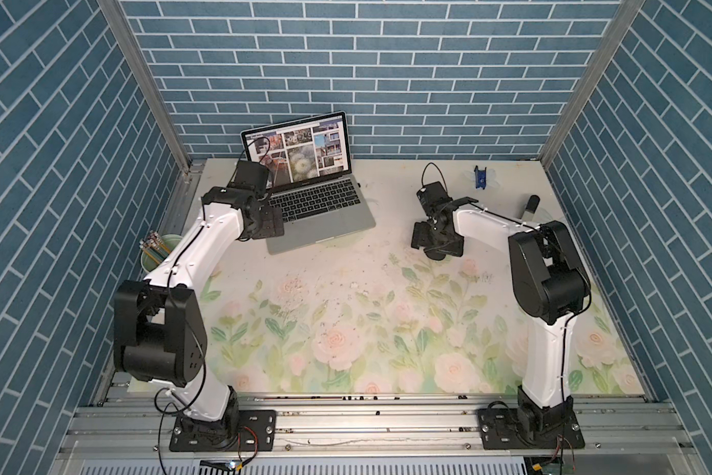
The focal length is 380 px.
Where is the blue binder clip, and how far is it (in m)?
(481, 175), 1.174 m
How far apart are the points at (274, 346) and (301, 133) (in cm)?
56.7
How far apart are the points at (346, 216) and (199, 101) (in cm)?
53.9
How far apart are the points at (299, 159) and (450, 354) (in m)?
0.654
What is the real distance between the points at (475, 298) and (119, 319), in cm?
77.1
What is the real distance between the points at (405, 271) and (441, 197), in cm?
24.5
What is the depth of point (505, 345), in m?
0.861
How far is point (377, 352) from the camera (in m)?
0.854
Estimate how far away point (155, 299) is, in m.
0.480
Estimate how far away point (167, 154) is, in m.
1.181
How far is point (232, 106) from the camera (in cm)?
110.1
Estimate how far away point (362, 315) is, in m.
0.906
